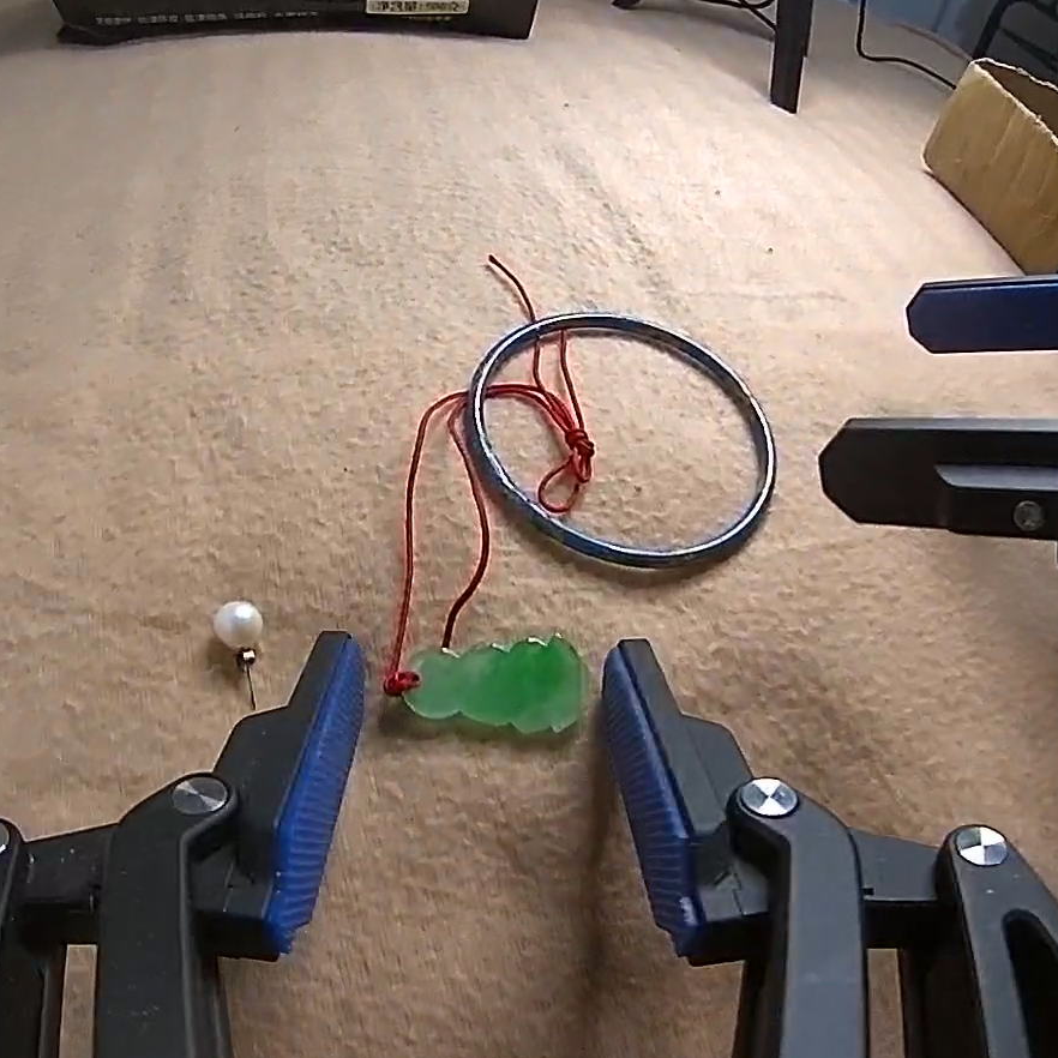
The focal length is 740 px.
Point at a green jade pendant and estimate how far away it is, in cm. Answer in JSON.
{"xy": [529, 684], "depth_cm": 12.2}
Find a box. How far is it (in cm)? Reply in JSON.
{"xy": [1049, 174], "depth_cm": 21.3}
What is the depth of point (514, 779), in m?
0.11
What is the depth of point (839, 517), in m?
0.15
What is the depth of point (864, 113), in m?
0.33
